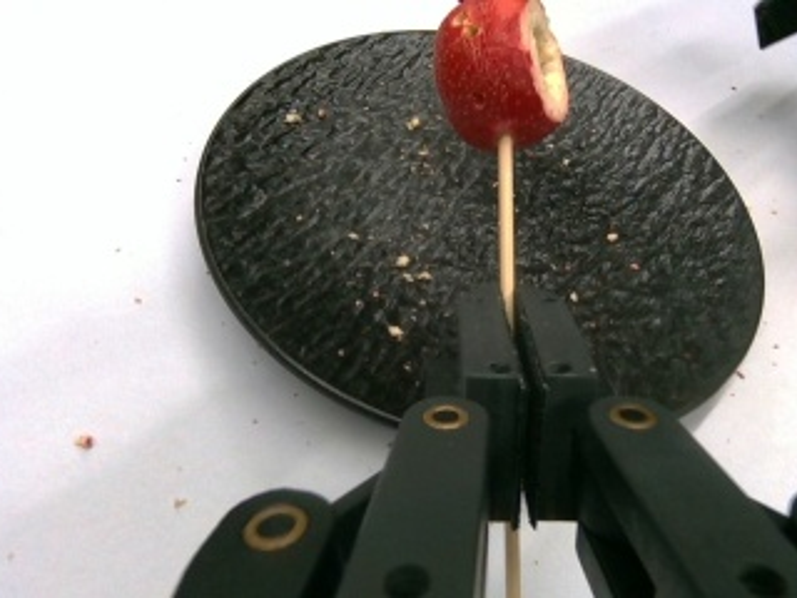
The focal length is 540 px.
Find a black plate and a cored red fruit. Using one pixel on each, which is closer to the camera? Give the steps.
Black plate: at (347, 188), depth ≈ 20.4 cm
Cored red fruit: at (499, 68), depth ≈ 9.8 cm
Comparison: 9.8 < 20.4
Answer: cored red fruit
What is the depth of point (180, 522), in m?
0.139
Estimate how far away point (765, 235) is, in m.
0.246
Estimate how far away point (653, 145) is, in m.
0.241
